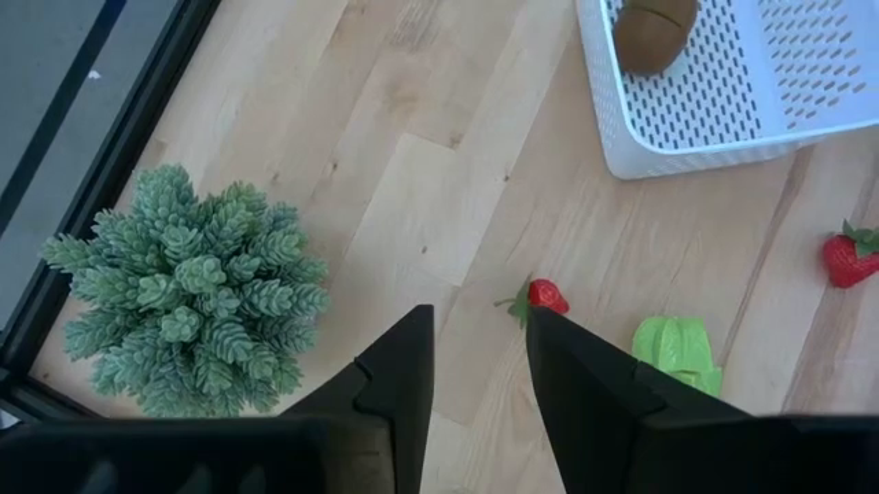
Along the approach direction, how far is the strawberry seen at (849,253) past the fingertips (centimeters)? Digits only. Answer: 17
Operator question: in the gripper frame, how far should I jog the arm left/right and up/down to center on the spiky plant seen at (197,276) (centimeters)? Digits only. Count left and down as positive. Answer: [13, 3]
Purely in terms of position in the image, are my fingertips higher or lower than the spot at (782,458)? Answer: higher
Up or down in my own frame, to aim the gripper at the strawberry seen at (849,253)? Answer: down
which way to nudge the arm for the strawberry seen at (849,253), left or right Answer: right
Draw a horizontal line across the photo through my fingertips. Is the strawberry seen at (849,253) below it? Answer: no
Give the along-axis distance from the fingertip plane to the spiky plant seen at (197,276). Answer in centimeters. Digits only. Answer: 10
